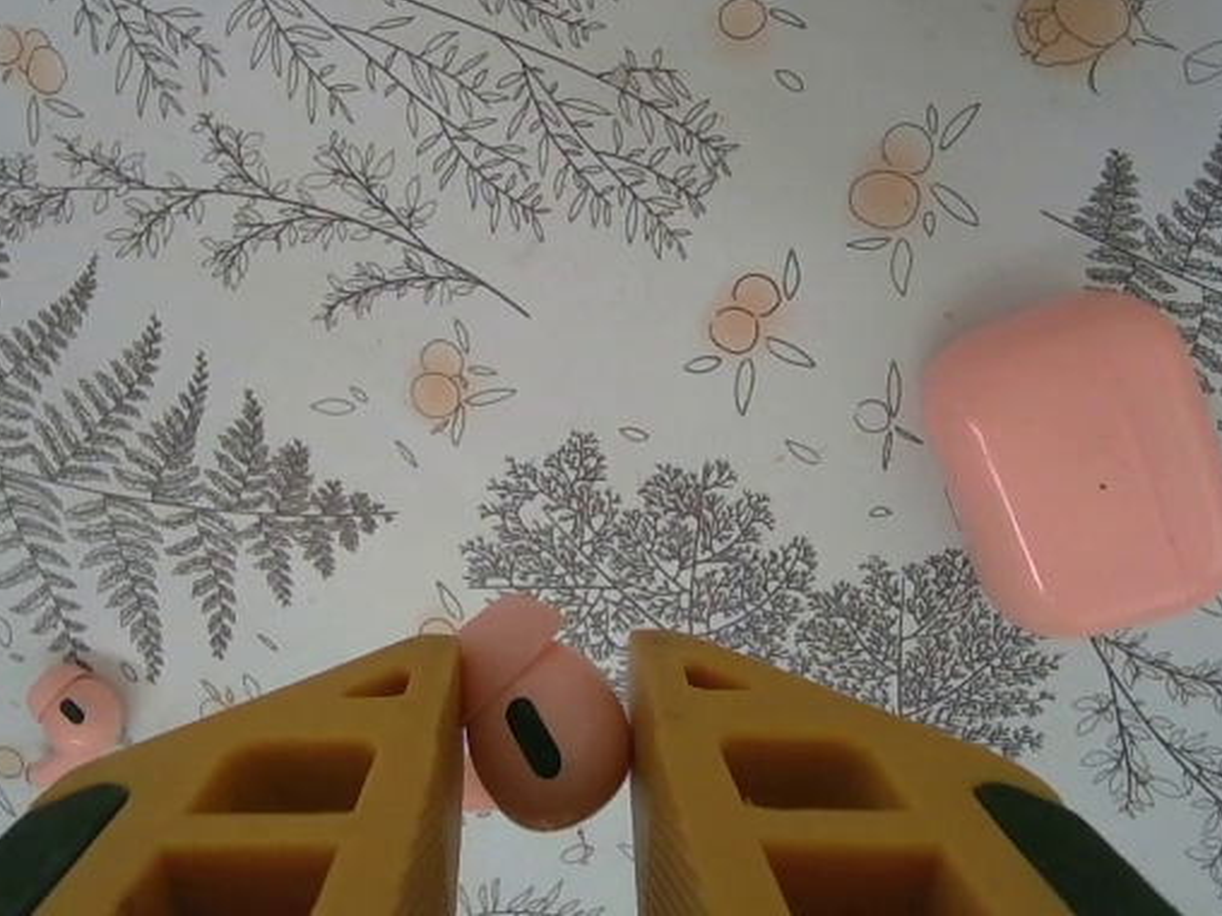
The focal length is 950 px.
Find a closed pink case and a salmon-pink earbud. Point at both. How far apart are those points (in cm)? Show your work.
Closed pink case: at (1083, 460), depth ~ 16.0 cm
Salmon-pink earbud: at (547, 727), depth ~ 8.5 cm
Gap across the image ~ 9.3 cm
Depth gap = 16.0 - 8.5 = 7.5 cm
Distance = sqrt(gap across the image**2 + depth gap**2) = sqrt(9.3**2 + 7.5**2) = 11.9 cm
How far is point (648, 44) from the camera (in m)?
0.179
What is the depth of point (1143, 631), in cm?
18.3
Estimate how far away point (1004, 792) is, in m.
0.063
